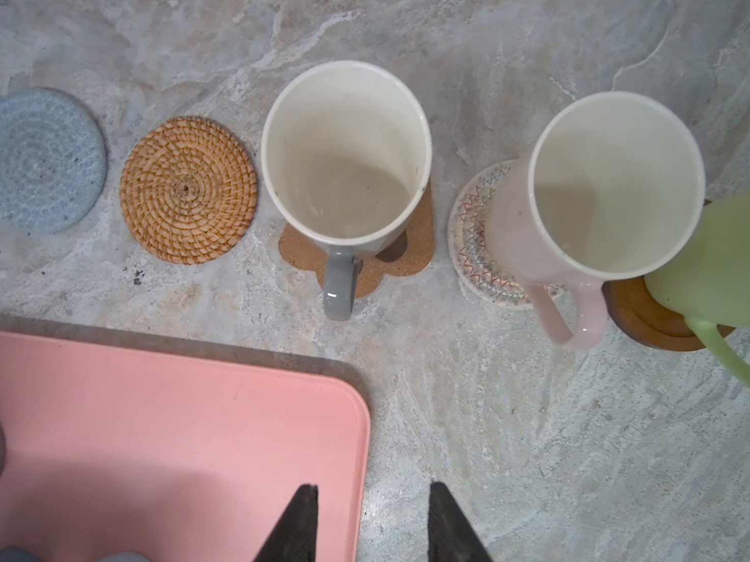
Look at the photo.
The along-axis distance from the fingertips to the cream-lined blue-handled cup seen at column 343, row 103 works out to 0.141 meters.
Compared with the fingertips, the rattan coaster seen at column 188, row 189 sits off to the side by 0.146 meters left.
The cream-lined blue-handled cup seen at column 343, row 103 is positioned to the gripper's left.
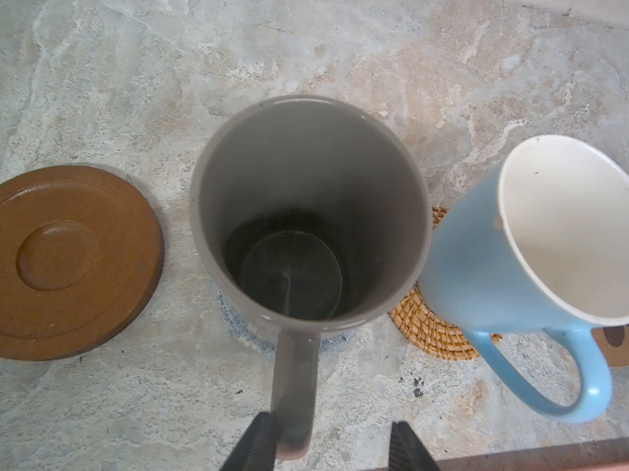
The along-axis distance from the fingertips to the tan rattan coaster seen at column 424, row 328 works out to 0.107 meters.
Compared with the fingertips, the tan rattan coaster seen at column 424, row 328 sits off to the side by 0.062 meters right.
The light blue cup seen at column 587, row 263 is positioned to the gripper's right.
